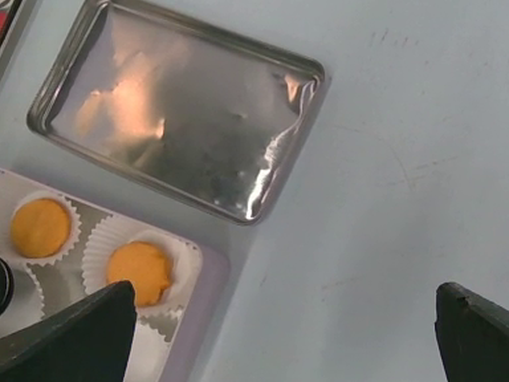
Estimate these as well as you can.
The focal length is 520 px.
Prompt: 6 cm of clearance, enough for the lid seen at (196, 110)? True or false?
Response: false

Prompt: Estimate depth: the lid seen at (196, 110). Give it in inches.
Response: approximately 14.0 in

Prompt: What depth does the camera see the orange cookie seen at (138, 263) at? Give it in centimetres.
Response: approximately 32.5 cm

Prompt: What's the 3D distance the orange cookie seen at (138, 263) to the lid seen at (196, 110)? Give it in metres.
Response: approximately 0.112 m

